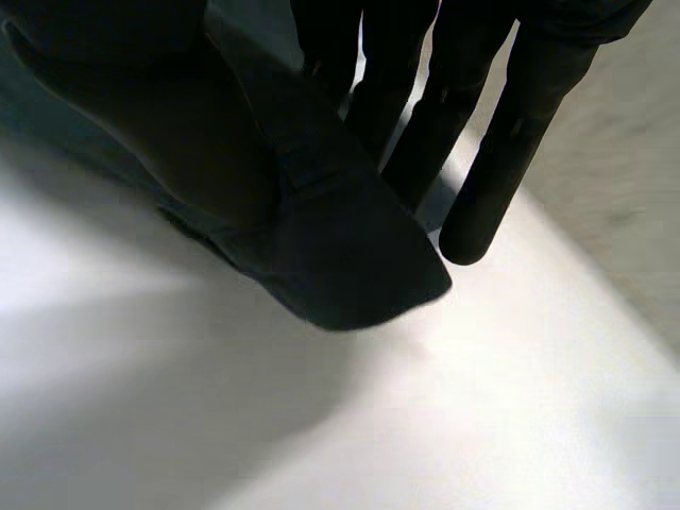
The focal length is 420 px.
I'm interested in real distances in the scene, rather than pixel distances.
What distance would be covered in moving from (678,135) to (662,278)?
189mm

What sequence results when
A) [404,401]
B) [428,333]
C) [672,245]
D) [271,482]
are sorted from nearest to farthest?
1. [271,482]
2. [404,401]
3. [428,333]
4. [672,245]

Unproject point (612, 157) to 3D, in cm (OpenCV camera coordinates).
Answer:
(39.1, -13.3, 58.7)

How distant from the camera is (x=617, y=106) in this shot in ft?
1.895

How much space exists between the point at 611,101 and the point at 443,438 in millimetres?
609

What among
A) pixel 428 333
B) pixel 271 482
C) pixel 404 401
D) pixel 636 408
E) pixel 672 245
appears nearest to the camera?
pixel 271 482

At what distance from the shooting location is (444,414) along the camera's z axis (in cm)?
17.7

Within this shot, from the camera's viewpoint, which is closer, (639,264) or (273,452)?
(273,452)

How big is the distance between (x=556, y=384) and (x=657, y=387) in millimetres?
150

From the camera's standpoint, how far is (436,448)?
0.535 feet

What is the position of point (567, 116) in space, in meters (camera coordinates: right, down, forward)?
(0.347, -0.203, 0.622)

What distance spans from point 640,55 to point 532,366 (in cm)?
54.3

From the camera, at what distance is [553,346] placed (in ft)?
0.880

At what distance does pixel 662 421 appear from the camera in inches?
11.32

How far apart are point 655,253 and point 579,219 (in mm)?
109

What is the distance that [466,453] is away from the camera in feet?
0.560

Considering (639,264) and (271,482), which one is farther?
(639,264)

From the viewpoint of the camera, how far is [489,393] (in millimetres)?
203

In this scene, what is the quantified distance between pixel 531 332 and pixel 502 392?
0.071 m

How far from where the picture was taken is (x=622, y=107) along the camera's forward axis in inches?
22.60

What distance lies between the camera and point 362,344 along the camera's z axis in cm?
17.6

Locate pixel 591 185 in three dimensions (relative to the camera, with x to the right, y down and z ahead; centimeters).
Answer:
(37.4, -9.7, 60.9)
